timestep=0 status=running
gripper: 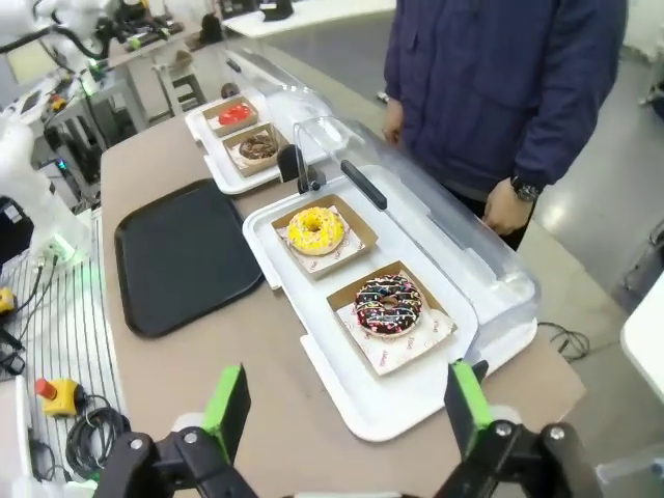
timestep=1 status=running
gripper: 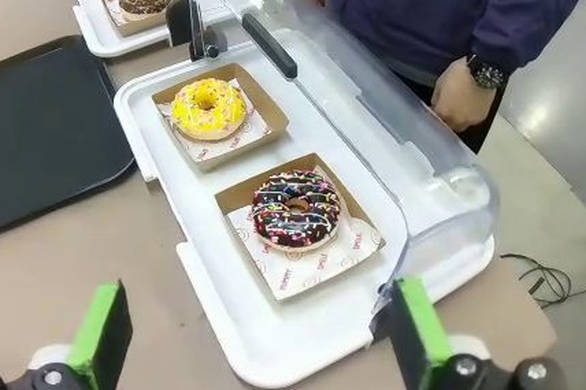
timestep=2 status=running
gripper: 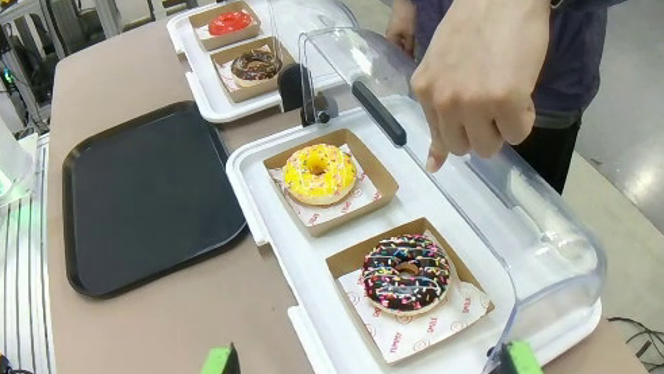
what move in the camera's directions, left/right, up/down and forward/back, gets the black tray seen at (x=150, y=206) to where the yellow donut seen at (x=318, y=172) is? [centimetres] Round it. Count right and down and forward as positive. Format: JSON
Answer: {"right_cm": 25, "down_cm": -4, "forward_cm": -4}
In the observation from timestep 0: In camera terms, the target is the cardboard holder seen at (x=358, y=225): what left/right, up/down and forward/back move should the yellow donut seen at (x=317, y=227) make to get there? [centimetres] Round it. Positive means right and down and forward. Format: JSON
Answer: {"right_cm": 7, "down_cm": 0, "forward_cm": -2}
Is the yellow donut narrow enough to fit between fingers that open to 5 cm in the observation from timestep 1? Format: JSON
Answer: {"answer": false}
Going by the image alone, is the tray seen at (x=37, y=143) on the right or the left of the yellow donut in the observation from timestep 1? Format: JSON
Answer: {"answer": "left"}
